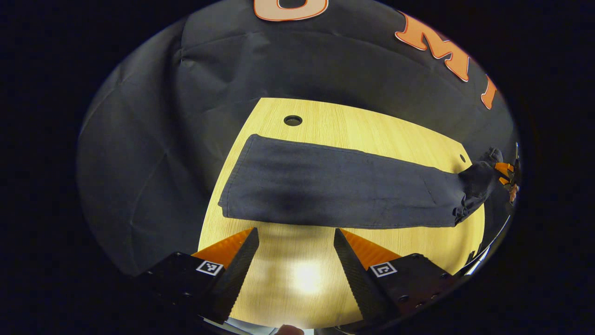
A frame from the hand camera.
estimated depth of the spot at (400, 193): 26.7 cm
the spot at (373, 258) distance from lens: 7.9 cm
the spot at (394, 178) rearward offset from the spot at (214, 254): 20.8 cm
the spot at (380, 224) distance from lens: 23.3 cm
depth at the spot at (343, 243): 11.6 cm
the spot at (380, 224) → the spot at (214, 254) length: 27.3 cm
